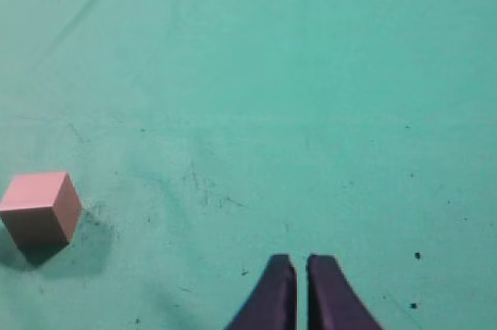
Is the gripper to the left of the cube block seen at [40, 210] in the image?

nope

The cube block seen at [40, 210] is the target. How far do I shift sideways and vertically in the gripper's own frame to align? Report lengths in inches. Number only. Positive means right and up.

-5.4, -3.2

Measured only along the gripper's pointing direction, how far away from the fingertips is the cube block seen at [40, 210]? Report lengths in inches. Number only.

6.2

